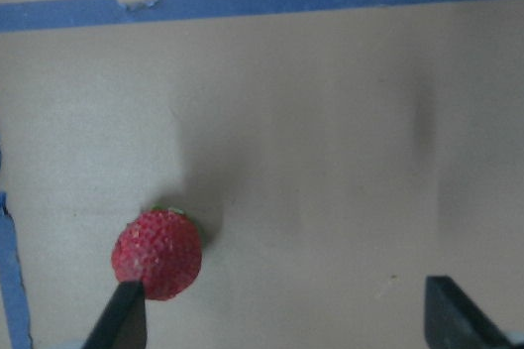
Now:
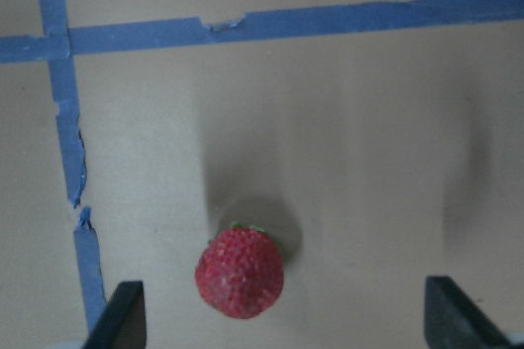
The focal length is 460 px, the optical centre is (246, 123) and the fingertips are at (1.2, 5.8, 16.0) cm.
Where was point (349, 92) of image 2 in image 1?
[267, 74]
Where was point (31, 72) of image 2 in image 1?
out of view
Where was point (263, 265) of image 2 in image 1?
[179, 245]
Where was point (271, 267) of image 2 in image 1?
[188, 248]
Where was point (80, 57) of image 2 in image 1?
out of view
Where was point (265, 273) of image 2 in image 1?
[180, 254]
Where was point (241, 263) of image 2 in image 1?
[155, 244]
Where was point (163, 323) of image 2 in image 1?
[84, 309]
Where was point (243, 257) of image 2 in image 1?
[157, 238]
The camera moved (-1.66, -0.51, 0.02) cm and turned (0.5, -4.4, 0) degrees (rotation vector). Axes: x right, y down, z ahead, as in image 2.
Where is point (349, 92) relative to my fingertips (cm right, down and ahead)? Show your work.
Match in image 1: (267, 74)
Lens distortion: small
With the camera's turn undone = (267, 74) rotated by (-0.5, 4.4, 0) degrees = (303, 78)
Parallax in x = 303 - 349 = -46 px
Pixels from centre = 303 - 246 = 57 px
Depth = (focal length * move right - pixels from centre * move ahead) / parallax = (460 * (-1.66) - 57 * 0.02) / (-46) = (-763.6 - 1.14) / (-46) = -764.74 / (-46) = 16.6 cm
Right of the camera = (x - centre x) * depth / focal length = (349 - 246) * 16.6 / 460 = 3.7 cm
Down from the camera = (y - centre y) * depth / focal length = (92 - 123) * 16.6 / 460 = -1.1 cm
Offset = (right, down, depth) - fingertips = (3.7, -1.1, 16.6) - (1.2, 5.8, 16.0) = (2.5, -6.9, 0.6) cm
Is that point where the fingertips would close? no
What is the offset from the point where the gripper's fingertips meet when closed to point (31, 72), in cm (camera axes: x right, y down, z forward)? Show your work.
Match in image 1: out of view, so can't triangulate
Depth ≈ 17.4 cm
Right of the camera = (x - centre x) * depth / focal length = (31 - 246) * 17.4 / 460 = -8.1 cm
Down from the camera = (y - centre y) * depth / focal length = (72 - 123) * 17.4 / 460 = -1.9 cm
Offset = (right, down, depth) - fingertips = (-8.1, -1.9, 17.4) - (1.2, 5.8, 16.0) = (-9.3, -7.7, 1.4) cm
Is that point where the fingertips would close? no
